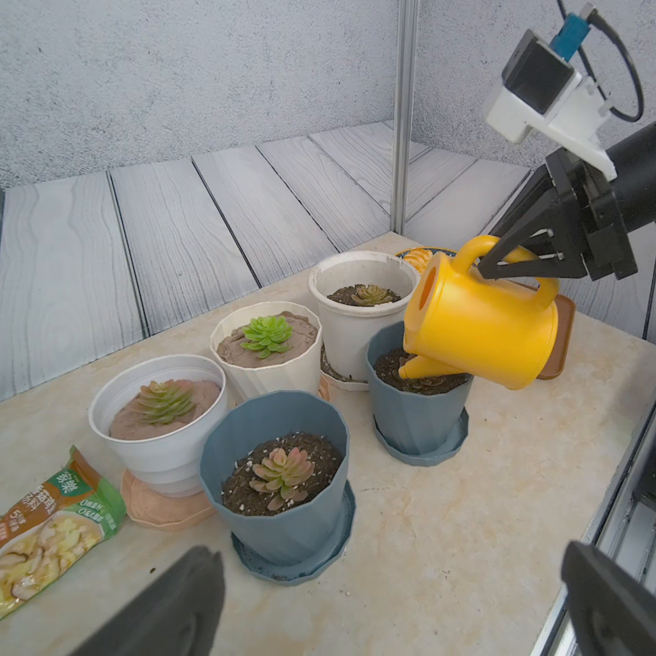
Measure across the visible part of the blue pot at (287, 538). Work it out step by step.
Actual span ≈ 13.6 cm
Edges: (200, 464), (344, 486)
Span in the image = √((344 − 200)² + (486 − 464)²) = 146 px
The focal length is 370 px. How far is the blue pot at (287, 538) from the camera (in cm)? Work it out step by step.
Depth = focal length × actual span / span in the image = 370 × 13.6 / 146 = 34.5 cm
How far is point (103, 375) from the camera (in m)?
0.569
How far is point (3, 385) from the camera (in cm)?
53.6
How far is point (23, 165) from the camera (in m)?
0.476
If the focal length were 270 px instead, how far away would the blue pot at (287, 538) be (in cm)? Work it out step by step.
Depth = focal length × actual span / span in the image = 270 × 13.6 / 146 = 25.2 cm
